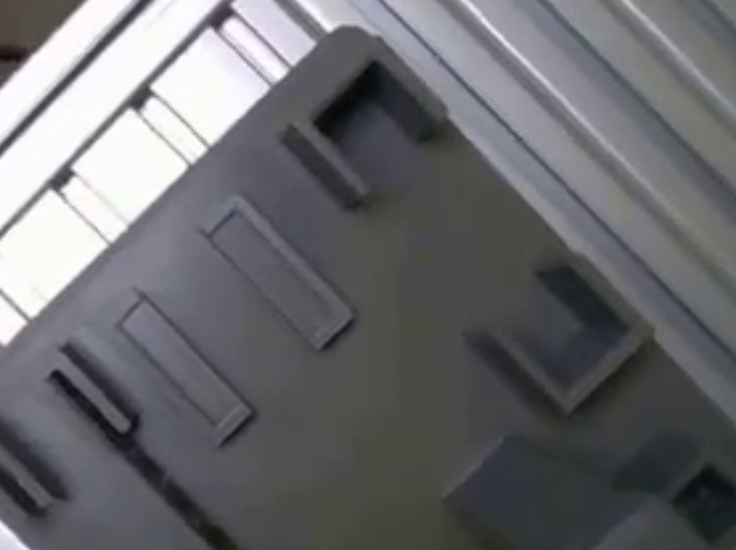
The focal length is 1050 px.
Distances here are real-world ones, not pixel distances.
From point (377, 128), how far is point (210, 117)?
0.189ft

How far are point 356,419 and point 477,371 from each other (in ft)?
0.15

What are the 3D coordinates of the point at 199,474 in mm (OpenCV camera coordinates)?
(-58, 69, 353)

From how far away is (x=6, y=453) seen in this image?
32.3 centimetres

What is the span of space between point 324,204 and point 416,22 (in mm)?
73

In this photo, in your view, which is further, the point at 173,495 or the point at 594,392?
the point at 594,392

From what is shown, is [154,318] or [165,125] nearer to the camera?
[154,318]

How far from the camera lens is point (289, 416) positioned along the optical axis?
0.36 m

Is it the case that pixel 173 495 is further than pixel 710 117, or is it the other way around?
pixel 710 117

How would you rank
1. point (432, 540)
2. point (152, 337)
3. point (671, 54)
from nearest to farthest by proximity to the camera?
point (152, 337) → point (432, 540) → point (671, 54)

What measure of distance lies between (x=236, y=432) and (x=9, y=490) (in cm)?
8.0

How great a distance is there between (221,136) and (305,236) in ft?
0.15

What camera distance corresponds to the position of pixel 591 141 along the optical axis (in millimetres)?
387

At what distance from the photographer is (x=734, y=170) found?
0.39m

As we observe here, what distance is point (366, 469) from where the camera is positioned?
363 mm

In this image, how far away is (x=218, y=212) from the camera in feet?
1.14

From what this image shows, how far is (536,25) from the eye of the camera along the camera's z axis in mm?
386

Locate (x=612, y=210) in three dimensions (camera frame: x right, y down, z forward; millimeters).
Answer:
(83, -22, 387)

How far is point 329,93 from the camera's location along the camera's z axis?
329 millimetres

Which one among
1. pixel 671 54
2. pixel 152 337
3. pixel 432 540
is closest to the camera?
pixel 152 337

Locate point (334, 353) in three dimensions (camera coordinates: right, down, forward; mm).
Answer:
(-12, 27, 362)

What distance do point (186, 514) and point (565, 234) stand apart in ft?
0.54

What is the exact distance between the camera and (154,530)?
0.35 metres
